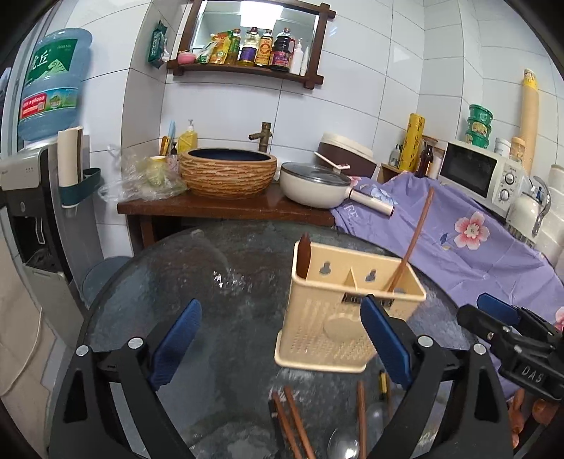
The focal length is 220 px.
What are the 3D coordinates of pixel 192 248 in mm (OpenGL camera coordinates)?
(-203, -24, -462)

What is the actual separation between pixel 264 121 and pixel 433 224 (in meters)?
0.93

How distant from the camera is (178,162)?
0.83 meters

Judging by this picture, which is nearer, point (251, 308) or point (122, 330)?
point (122, 330)

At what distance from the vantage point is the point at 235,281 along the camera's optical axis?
15.60 inches

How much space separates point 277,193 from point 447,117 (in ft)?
3.52

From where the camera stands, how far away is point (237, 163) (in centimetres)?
65.1

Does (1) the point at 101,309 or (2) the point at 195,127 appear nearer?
(1) the point at 101,309

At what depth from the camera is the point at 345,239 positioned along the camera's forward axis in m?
0.63

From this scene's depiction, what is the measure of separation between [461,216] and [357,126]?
2.440ft

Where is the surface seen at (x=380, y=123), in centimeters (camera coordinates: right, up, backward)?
(58.6, 67.9, -106.3)

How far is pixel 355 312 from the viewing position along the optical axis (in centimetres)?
19.2

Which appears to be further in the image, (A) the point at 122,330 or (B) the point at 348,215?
(B) the point at 348,215

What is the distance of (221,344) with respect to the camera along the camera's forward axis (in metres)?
0.27

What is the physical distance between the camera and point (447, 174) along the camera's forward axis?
801 millimetres

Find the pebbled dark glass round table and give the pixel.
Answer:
(226, 282)

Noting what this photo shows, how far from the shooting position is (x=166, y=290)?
33.5cm

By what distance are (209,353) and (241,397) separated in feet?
0.25
